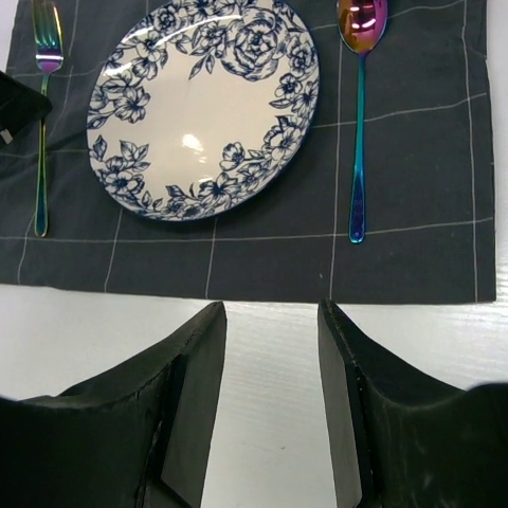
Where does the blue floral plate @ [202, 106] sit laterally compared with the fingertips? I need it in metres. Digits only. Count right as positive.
-0.065

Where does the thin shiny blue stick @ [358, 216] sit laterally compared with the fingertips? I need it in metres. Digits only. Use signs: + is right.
0.059

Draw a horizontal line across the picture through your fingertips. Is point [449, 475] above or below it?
below

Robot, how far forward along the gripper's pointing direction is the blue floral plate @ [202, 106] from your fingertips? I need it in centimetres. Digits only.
25.0

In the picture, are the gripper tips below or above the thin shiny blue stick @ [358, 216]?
below

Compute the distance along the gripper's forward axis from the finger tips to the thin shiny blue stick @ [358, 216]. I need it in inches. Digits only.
5.4

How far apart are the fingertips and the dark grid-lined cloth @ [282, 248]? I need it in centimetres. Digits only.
17.3

